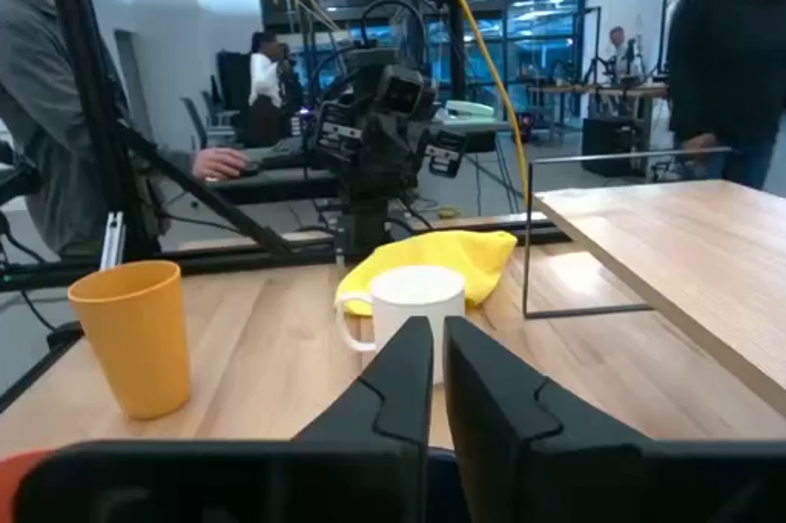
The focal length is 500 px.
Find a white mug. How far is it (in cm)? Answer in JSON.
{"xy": [415, 290], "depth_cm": 43.7}
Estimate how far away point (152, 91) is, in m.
5.029
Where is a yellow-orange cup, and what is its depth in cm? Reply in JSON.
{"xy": [128, 302], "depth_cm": 38.3}
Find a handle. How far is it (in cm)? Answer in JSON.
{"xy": [353, 341], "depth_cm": 50.7}
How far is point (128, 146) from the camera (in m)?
0.696
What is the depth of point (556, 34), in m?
4.618
